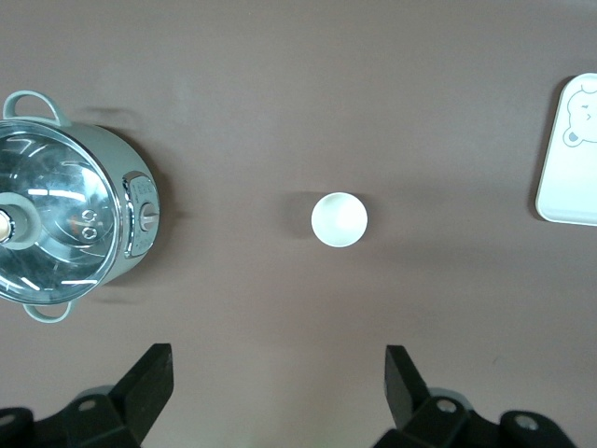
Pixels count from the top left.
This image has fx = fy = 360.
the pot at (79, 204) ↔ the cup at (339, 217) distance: 385mm
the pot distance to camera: 535mm
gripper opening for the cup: 76mm
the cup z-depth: 518mm
